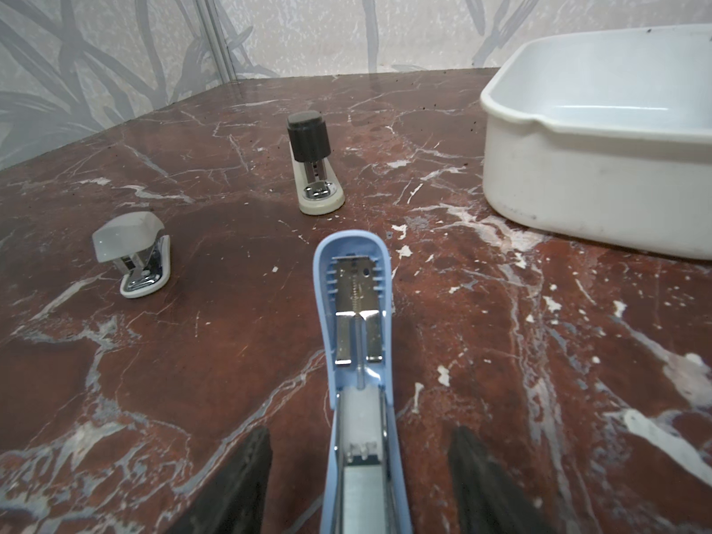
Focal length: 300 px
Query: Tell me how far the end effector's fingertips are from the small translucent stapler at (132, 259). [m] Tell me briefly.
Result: I estimate 0.168 m.
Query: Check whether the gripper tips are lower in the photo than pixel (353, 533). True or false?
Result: False.
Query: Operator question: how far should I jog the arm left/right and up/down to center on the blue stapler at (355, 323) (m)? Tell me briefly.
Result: Shift it 0.001 m right and 0.023 m up.
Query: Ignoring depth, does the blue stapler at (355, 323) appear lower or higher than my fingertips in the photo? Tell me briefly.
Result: The blue stapler at (355, 323) is higher in the photo.
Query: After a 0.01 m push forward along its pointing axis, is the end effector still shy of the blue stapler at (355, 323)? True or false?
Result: True.
